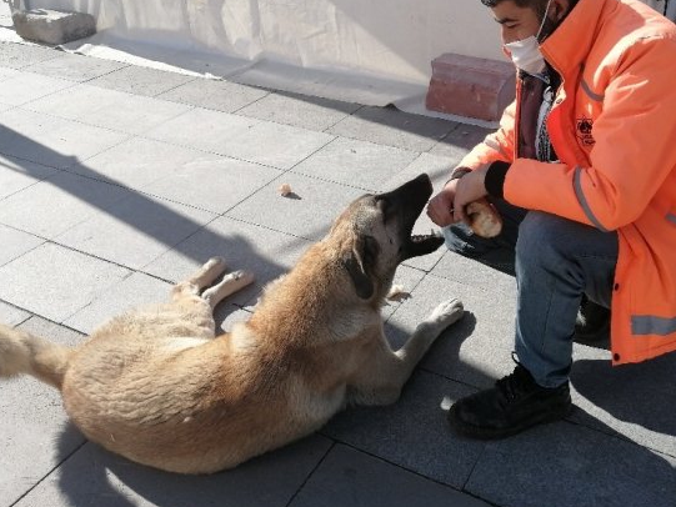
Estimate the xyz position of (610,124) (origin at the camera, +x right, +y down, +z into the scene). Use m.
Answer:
(0.92, -0.43, 2.36)

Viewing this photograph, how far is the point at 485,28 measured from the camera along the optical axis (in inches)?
239

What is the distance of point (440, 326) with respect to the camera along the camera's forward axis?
3533mm

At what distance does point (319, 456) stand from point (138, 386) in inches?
30.9

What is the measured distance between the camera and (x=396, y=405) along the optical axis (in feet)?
10.7

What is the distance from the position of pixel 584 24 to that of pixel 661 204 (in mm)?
715

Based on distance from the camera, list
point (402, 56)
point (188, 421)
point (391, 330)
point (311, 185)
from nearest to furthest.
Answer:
point (188, 421) < point (391, 330) < point (311, 185) < point (402, 56)

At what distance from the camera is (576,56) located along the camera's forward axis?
257 centimetres

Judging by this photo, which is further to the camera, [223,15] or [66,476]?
[223,15]

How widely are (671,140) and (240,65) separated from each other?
5.83m

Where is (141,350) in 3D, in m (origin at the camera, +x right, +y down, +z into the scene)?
(-0.82, 0.40, 3.08)

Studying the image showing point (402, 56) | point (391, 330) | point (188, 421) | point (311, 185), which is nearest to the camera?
point (188, 421)

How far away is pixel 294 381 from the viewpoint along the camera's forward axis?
2870 mm

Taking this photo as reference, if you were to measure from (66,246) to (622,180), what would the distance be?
3.45 meters

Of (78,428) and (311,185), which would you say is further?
(311,185)

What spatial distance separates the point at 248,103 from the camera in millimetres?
6731

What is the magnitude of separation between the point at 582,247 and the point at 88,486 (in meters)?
2.15

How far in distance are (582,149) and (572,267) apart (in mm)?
452

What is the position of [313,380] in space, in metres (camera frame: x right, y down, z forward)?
(-0.10, 0.51, 2.92)

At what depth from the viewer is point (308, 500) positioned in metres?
2.84

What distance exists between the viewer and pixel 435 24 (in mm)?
6316

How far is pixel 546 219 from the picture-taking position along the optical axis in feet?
8.83

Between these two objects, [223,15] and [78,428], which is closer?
[78,428]
